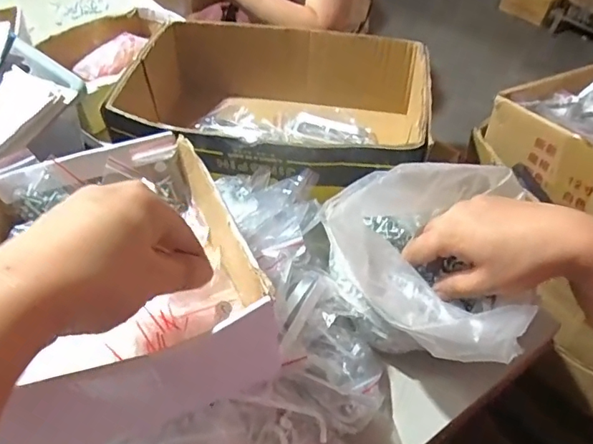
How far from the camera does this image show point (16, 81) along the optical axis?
441mm

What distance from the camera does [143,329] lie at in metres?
0.304

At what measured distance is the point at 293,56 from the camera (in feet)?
2.210

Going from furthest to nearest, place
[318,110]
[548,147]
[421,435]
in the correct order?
[318,110] > [548,147] > [421,435]

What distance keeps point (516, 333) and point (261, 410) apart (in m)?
0.193

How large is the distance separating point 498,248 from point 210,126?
1.373 ft

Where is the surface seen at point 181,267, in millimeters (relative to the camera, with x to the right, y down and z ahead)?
(-60, 24, 262)

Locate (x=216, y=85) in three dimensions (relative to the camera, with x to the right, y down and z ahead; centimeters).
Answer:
(-11.4, -19.5, 71.1)

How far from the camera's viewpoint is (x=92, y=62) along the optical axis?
0.732 metres

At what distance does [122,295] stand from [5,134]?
26.6cm

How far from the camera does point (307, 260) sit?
0.492 meters

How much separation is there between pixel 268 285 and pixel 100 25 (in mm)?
649

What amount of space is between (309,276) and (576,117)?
36.7 centimetres

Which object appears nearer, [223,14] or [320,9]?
[320,9]

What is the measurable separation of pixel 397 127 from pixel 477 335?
1.307 feet

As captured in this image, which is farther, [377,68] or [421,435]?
[377,68]

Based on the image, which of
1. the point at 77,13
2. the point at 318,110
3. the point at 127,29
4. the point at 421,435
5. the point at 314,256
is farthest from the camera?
the point at 77,13

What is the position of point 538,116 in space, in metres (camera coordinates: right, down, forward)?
(0.273, -0.119, 0.562)

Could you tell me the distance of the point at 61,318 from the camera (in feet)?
0.648

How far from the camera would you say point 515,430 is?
70.2 cm

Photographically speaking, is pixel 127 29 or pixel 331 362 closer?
pixel 331 362

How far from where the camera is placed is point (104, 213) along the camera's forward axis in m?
0.225

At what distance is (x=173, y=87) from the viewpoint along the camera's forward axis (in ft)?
2.318
